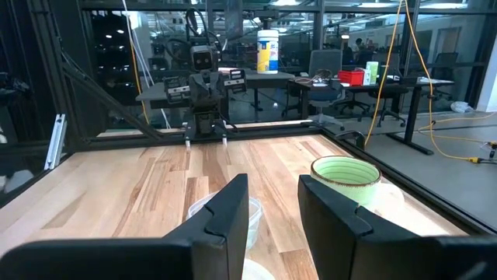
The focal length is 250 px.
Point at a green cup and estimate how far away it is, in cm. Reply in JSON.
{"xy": [345, 173], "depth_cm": 36.9}
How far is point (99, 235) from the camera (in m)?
0.363
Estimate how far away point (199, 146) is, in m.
0.715
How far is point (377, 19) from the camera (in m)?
3.967
